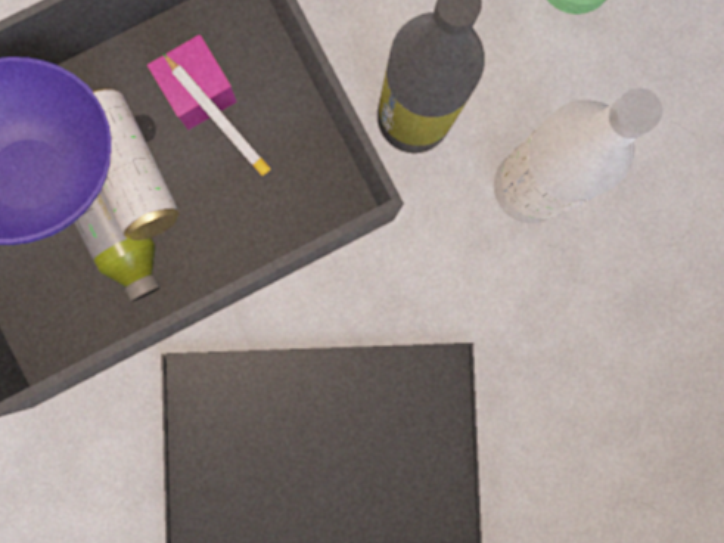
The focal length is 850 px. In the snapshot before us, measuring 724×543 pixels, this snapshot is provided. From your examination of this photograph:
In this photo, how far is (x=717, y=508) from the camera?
846 mm

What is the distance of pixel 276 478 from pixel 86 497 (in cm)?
18.6

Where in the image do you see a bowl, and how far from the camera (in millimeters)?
(8, 151), 759 millimeters

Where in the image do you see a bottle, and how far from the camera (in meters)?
(432, 71), 0.637 meters

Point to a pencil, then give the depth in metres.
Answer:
(218, 117), 0.790 metres

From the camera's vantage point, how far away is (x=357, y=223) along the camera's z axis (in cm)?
73.0

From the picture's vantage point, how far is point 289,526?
2.711 feet

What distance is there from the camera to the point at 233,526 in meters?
0.824

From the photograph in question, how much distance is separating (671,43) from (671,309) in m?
0.270

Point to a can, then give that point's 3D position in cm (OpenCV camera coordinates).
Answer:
(134,176), at (-19.9, -8.3, 74.6)

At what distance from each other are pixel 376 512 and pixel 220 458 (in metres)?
0.162

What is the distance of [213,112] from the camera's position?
78.9 centimetres

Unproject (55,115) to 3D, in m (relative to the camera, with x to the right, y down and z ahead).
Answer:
(-0.275, -0.140, 0.762)

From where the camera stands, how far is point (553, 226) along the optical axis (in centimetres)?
85.8

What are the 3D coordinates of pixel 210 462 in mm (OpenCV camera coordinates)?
(-148, 187, 827)

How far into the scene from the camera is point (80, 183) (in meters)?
0.753

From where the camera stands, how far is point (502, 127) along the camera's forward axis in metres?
0.862

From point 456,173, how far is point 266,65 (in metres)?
0.219
